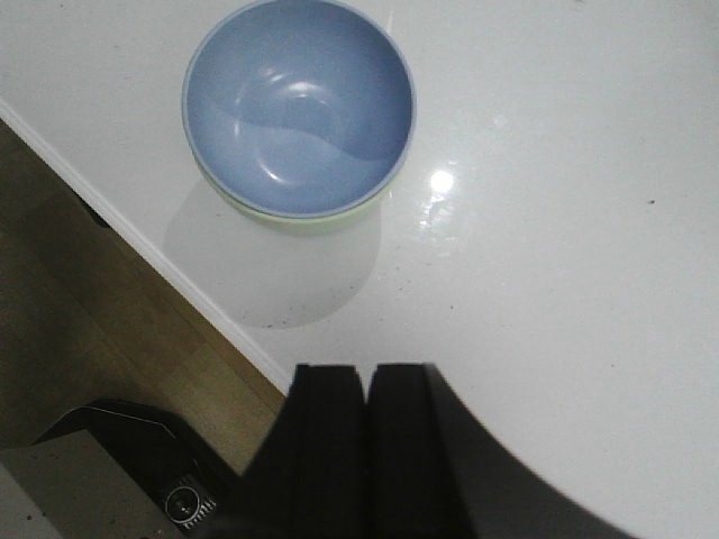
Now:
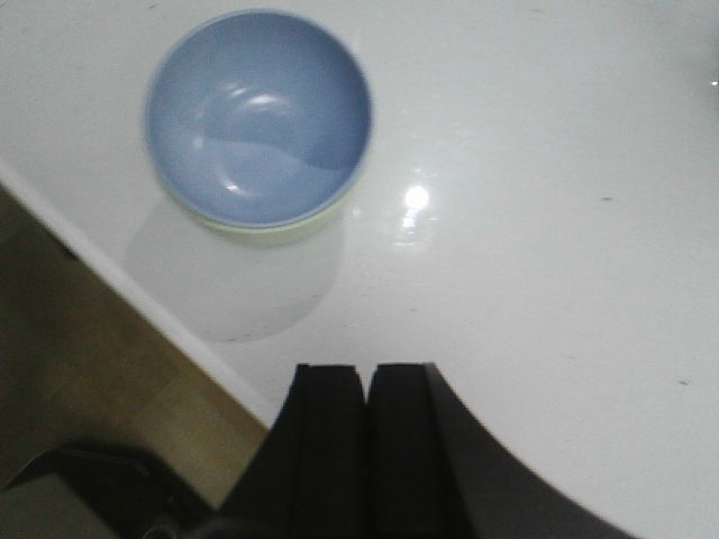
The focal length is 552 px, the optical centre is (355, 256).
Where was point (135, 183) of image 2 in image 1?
[173, 166]
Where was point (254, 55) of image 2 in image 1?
[296, 41]
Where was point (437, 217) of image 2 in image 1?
[474, 211]
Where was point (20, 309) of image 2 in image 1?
[54, 271]
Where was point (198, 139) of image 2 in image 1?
[235, 124]
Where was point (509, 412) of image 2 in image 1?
[538, 414]
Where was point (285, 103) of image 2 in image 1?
[324, 91]
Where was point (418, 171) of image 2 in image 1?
[457, 163]
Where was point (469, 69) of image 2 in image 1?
[514, 55]
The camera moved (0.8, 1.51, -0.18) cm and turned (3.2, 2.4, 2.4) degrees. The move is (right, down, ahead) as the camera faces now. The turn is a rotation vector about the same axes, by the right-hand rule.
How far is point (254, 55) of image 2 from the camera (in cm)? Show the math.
Same point in image 1: (296, 41)
Lens distortion: small
Corrected for the turn = (296, 41) rotated by (-3.2, -2.4, -2.4) degrees = (266, 78)
Disparity in y = 78 − 55 = 23 px
Pixels from centre = 78 − 256 = -178 px
Depth = (focal length × move down − pixels from centre × move ahead) / disparity = (552 × 1.51 − (-178) × (-0.18)) / 23 = (833.52 − 32.04) / 23 = 801.48 / 23 = 34.8 cm
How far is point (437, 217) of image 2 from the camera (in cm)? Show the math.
Same point in image 1: (474, 211)
Lens distortion: small
Corrected for the turn = (474, 211) rotated by (-3.2, -2.4, -2.4) degrees = (448, 238)
Disparity in y = 238 − 217 = 21 px
Pixels from centre = 238 − 256 = -18 px
Depth = (focal length × move down − pixels from centre × move ahead) / disparity = (552 × 1.51 − (-18) × (-0.18)) / 21 = (833.52 − 3.24) / 21 = 830.28 / 21 = 39.5 cm
